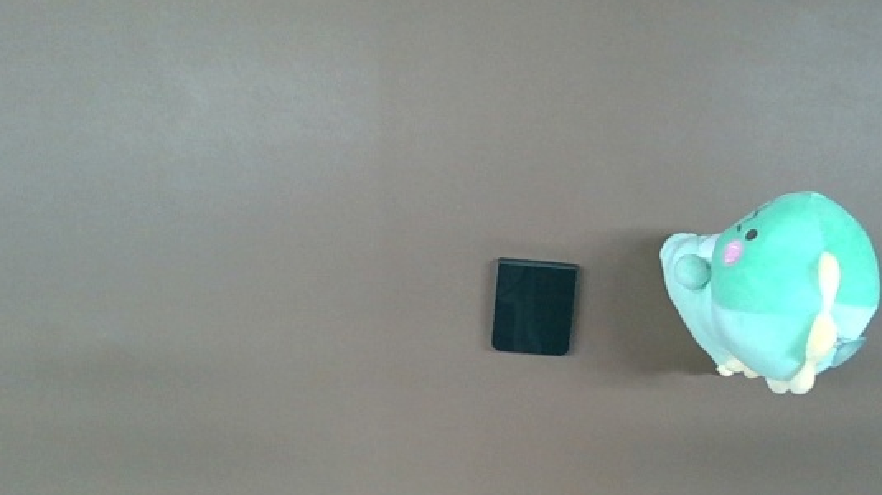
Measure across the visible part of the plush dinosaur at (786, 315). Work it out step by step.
True span ≈ 12.2 cm
Edges: (750, 213), (812, 387)
Apparent span = √((812 − 750)² + (387 − 213)²) = 185 px
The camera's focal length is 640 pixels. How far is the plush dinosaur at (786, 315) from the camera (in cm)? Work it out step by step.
Depth = focal length × true span / apparent span = 640 × 12.2 / 185 = 42.2 cm
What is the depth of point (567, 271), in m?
0.579
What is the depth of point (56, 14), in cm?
57.1
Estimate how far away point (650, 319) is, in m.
0.587
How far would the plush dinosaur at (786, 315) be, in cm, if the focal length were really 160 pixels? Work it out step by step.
Depth = focal length × true span / apparent span = 160 × 12.2 / 185 = 10.6 cm
